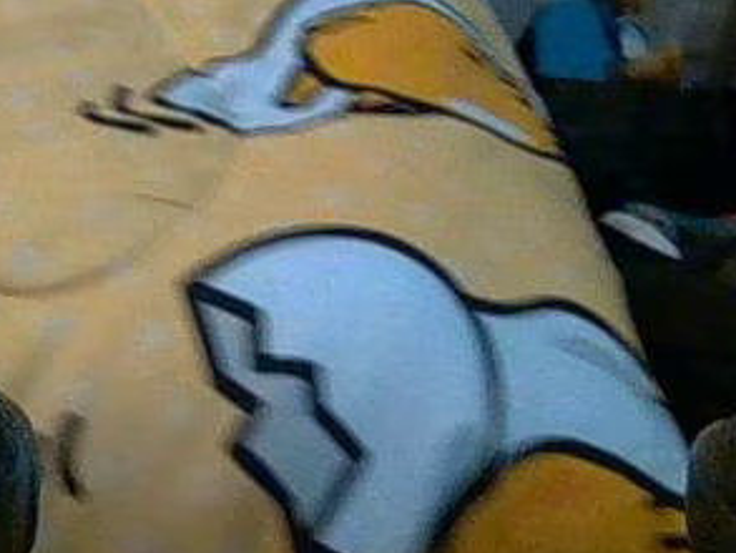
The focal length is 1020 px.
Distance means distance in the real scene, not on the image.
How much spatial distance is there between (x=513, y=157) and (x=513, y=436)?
0.136 metres

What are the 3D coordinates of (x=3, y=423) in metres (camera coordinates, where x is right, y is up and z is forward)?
(-0.034, -0.014, 0.093)

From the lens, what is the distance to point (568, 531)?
315mm

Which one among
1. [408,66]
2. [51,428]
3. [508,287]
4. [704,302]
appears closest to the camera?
[51,428]

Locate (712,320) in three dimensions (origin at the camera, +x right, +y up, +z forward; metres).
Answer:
(0.294, -0.039, 0.894)

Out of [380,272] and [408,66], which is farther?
[408,66]

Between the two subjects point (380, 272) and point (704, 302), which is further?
point (704, 302)

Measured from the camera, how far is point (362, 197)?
34.9cm

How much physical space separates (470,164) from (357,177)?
0.160 feet

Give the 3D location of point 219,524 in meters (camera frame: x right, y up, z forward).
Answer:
(-0.042, -0.070, 0.280)

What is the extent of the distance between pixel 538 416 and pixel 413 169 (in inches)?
4.00

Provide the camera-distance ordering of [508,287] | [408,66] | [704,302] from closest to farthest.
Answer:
[508,287], [408,66], [704,302]

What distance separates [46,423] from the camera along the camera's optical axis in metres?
0.276

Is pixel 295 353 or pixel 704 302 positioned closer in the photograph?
pixel 295 353

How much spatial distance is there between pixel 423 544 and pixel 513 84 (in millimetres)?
263

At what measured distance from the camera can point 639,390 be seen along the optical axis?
349 mm

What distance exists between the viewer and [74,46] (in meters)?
0.401

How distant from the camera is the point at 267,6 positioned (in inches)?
17.90

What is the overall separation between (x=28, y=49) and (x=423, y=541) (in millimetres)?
245

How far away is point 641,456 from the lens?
33.2 cm

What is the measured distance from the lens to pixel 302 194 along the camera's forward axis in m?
0.346

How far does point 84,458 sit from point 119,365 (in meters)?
0.028

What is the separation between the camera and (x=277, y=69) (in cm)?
41.0
